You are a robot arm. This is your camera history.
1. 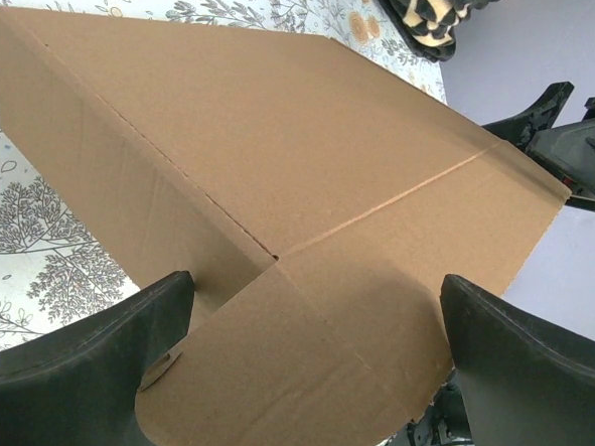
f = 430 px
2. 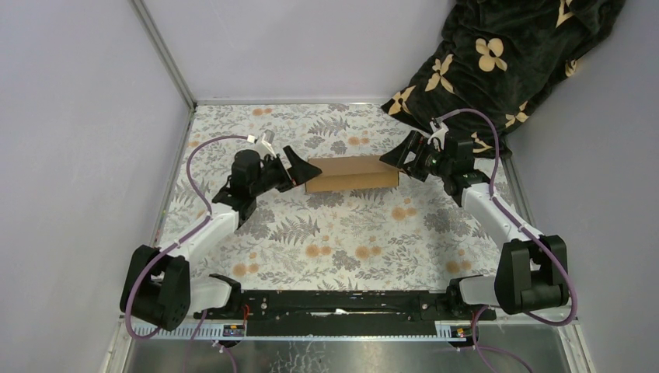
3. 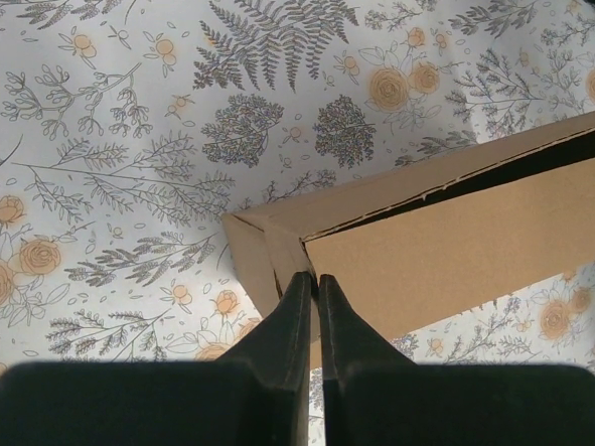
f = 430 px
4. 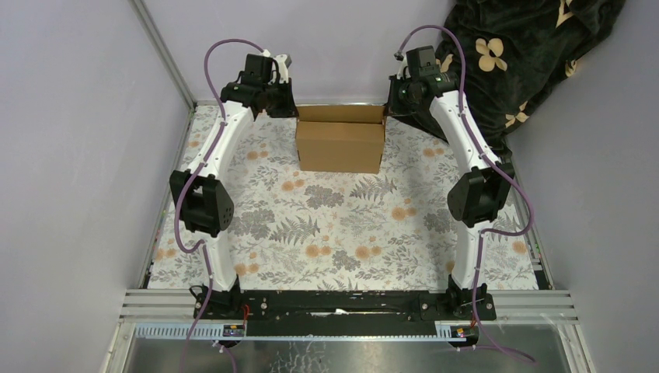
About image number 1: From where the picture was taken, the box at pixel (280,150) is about 7.1 inches away.
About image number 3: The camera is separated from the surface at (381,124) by 15.5 inches.
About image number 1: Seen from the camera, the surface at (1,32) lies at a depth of 7.7 inches.
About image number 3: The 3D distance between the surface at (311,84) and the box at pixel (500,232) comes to 8.9 inches.
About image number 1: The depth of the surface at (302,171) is 6.9 inches.
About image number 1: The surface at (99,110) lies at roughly 6.5 inches from the camera.
